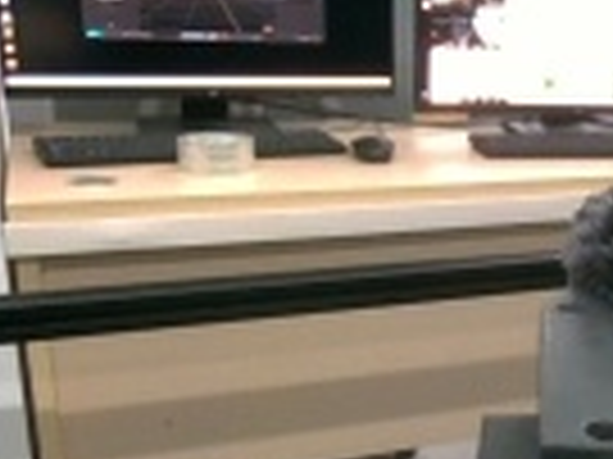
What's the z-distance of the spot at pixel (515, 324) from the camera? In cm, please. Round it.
151 cm

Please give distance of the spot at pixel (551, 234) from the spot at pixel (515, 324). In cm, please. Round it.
17 cm

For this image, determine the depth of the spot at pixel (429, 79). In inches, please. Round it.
68 in

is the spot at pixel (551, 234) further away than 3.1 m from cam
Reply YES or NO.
NO

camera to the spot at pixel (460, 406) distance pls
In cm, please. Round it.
152 cm

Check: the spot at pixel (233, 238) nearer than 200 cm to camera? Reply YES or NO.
YES

